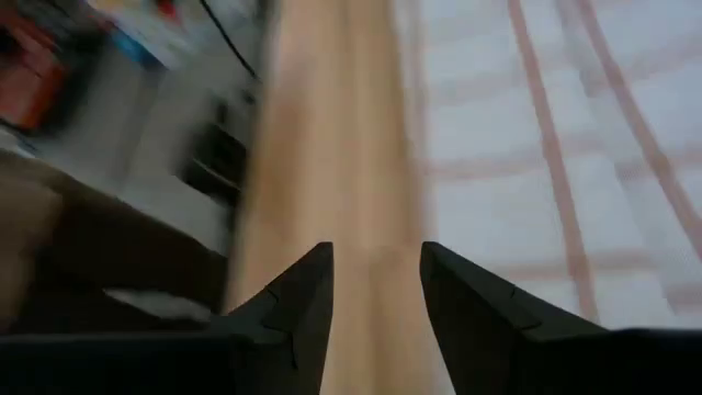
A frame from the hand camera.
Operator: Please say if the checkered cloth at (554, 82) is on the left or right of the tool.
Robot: right
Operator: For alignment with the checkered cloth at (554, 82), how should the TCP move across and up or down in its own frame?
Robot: right: 0.110 m, then up: 0.047 m
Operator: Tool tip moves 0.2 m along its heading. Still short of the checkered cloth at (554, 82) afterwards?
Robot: no
